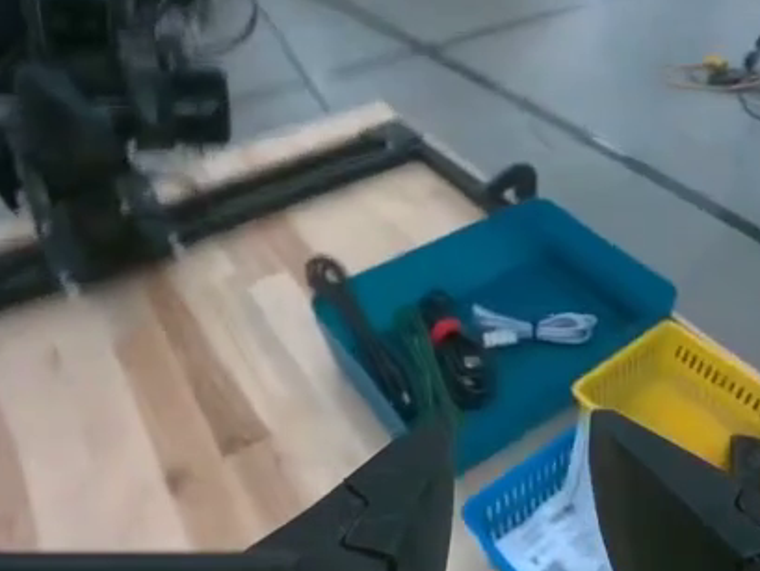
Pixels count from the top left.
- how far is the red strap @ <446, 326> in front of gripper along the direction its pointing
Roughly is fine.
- 39 centimeters along the approach axis.
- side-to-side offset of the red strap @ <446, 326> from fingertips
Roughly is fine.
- Best guess: 3 centimeters left.
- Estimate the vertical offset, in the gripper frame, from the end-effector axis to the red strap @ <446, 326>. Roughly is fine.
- Go 13 centimeters down.
